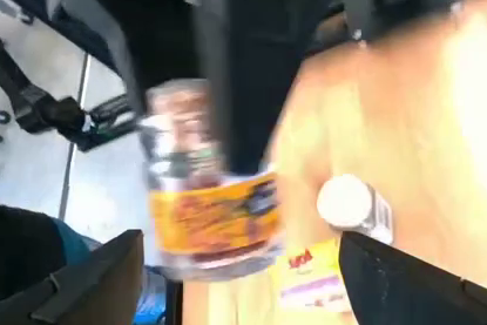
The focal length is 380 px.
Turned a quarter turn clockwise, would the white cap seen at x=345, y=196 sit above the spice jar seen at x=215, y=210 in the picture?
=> no
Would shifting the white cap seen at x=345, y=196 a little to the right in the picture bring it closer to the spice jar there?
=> no
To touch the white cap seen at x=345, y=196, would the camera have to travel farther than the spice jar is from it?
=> yes
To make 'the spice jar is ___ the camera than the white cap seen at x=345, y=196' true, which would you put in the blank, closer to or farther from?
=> closer to
